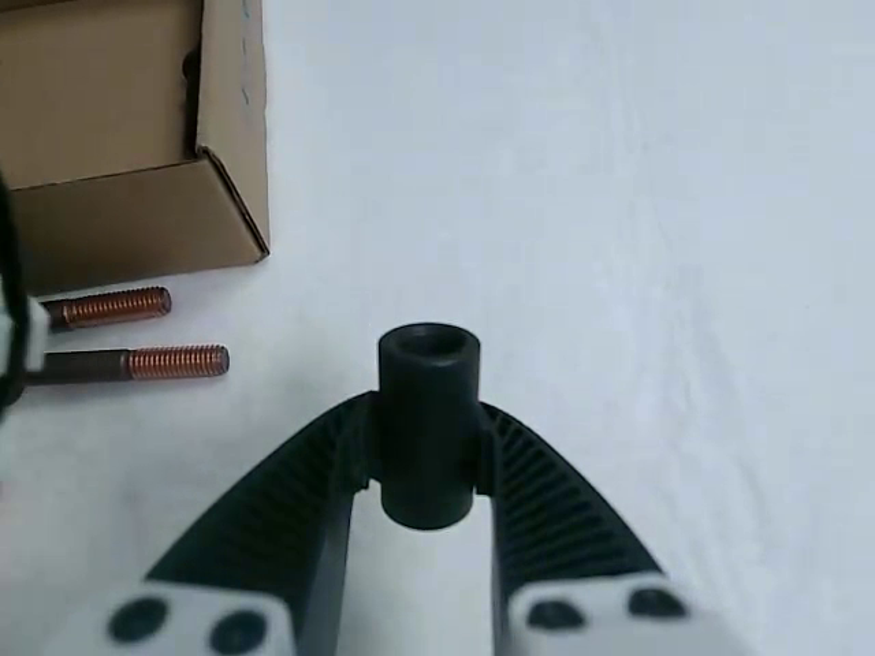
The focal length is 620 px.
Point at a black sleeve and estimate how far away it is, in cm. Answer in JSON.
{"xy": [427, 390], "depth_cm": 11.1}
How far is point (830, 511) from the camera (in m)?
0.160
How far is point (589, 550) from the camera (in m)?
0.088
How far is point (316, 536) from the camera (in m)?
0.089
